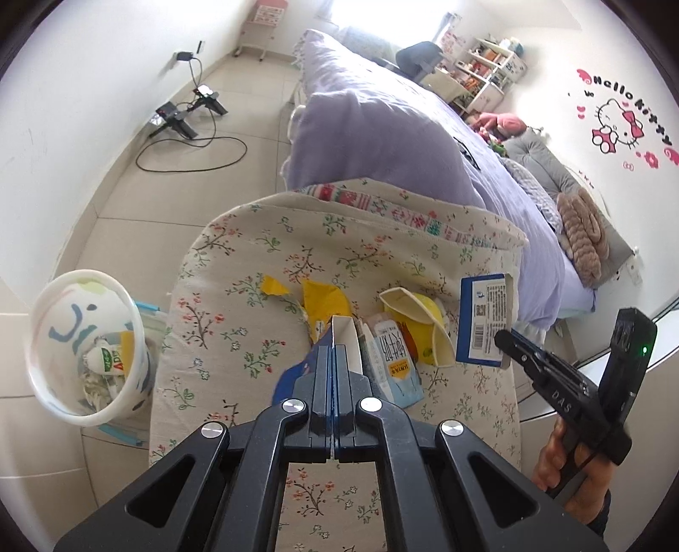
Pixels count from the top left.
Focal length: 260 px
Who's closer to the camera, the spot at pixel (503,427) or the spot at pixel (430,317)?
the spot at pixel (430,317)
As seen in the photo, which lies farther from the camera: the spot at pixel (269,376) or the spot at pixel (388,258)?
the spot at pixel (388,258)
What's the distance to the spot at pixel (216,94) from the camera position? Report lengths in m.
0.947 metres
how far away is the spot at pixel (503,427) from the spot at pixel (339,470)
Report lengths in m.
0.337 metres
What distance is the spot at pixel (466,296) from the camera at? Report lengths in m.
0.268 metres
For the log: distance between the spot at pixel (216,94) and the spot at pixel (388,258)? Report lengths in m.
1.253 metres
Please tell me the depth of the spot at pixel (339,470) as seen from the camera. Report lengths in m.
0.223 metres
